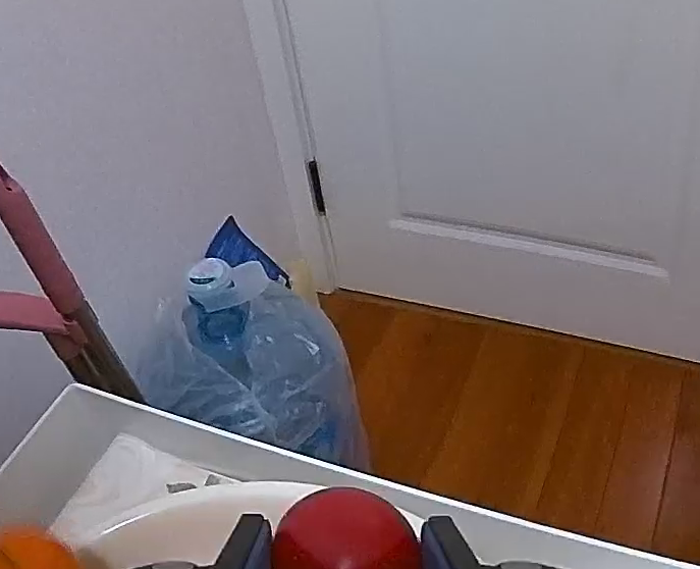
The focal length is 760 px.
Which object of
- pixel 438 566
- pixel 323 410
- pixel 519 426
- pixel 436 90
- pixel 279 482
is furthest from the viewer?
pixel 519 426

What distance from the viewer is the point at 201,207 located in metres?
1.171

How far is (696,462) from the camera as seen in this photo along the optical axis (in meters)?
1.121

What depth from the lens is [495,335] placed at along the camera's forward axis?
4.550 ft

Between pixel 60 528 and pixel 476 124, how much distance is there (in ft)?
3.242

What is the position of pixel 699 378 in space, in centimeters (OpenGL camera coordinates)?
(62.0, -15.6, -124.0)

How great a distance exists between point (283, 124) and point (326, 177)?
0.407ft

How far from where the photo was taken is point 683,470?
3.654 ft

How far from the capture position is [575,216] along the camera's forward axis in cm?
117.8

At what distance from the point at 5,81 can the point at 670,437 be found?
1.107 m

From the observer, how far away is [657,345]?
1.271 metres

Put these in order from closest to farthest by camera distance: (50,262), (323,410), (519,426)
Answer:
(50,262) < (323,410) < (519,426)

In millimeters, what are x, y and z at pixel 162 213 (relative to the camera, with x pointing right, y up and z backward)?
(-272, 106, -1085)

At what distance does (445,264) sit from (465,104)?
0.335 m

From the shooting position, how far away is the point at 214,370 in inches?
33.48

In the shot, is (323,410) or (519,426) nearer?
(323,410)

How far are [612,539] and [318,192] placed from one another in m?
0.781

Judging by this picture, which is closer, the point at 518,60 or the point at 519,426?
the point at 518,60

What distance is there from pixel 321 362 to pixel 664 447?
64.0 cm

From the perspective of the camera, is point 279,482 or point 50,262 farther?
point 50,262

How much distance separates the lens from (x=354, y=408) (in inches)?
36.71

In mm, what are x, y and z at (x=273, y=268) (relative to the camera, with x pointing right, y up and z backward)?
(-130, 28, -1292)

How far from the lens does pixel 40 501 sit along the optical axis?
27.7cm
